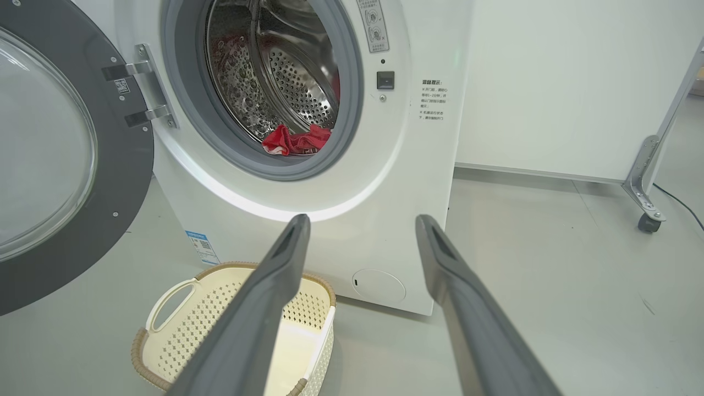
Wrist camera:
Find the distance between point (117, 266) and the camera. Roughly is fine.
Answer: 725 mm.
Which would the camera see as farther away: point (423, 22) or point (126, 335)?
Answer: Point (126, 335).
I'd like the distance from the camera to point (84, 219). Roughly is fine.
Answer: 367 mm.
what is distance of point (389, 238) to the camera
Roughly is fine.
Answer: 437 mm.
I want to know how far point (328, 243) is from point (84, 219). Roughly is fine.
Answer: 360 mm.
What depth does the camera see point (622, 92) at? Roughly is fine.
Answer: 689 mm.
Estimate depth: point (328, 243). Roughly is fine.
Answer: 488 mm.
